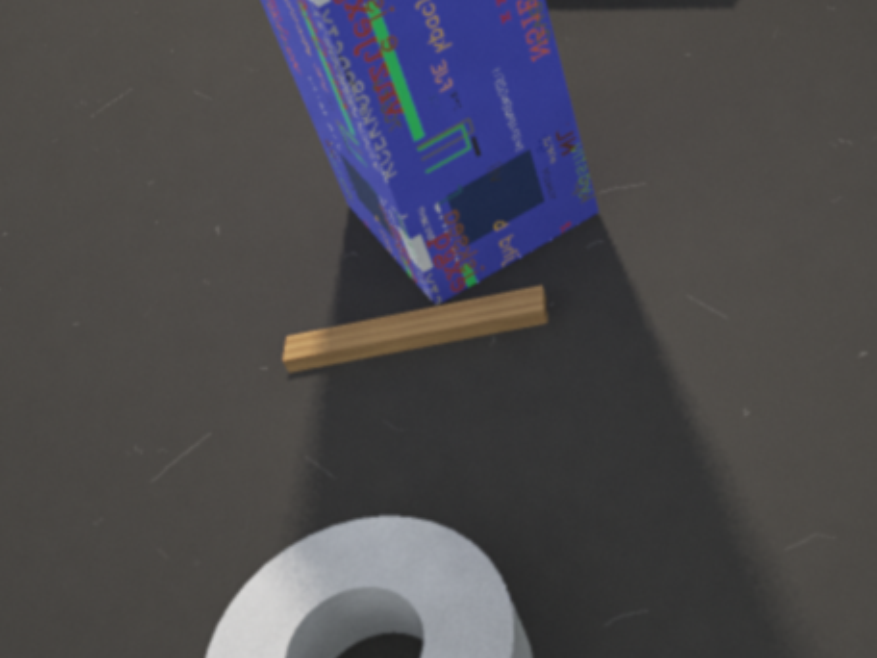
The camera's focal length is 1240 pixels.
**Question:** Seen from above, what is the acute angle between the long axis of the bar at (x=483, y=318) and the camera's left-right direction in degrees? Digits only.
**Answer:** 2

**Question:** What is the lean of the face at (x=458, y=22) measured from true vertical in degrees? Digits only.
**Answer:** 0

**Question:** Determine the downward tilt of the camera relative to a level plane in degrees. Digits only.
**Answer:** 41

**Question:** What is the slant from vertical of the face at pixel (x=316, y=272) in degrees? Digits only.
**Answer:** 90

